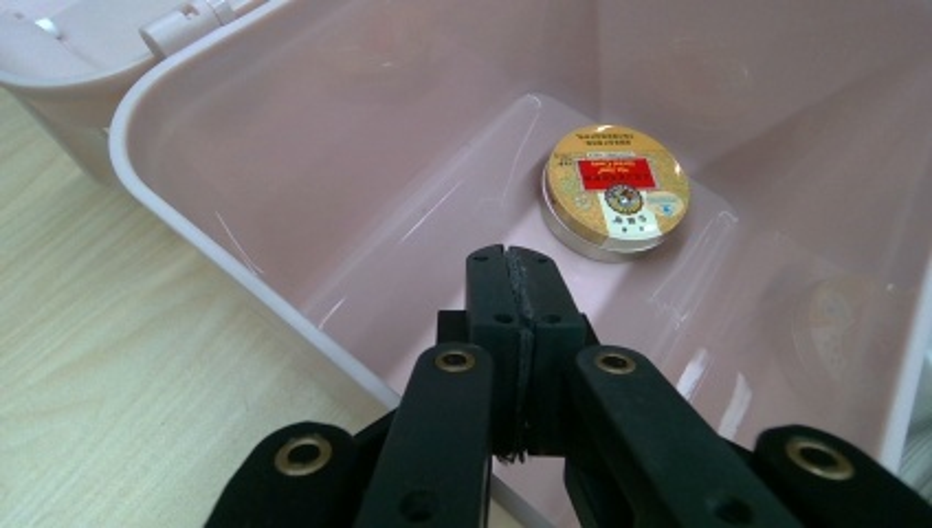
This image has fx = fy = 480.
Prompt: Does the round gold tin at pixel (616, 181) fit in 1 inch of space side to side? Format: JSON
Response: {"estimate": false}

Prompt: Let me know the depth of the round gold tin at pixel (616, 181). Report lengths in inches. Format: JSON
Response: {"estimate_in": 9.1}

